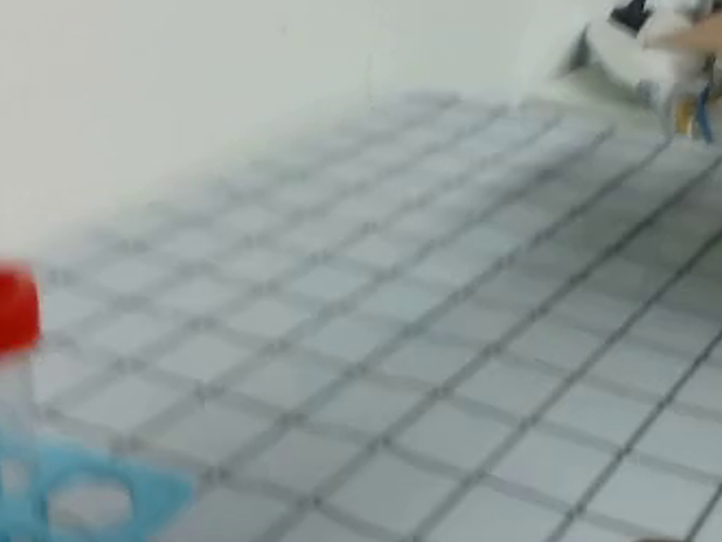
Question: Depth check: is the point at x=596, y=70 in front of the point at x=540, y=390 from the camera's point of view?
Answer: No

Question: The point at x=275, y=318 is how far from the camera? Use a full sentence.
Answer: The z-distance from the camera to the point at x=275, y=318 is 601 mm.

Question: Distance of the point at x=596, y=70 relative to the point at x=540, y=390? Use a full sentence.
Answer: Taking depth into account, the point at x=540, y=390 and the point at x=596, y=70 are 754 mm apart.

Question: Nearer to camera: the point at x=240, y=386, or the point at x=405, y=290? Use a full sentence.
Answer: Depth-wise, of the point at x=240, y=386 and the point at x=405, y=290, the nearer is the point at x=240, y=386.

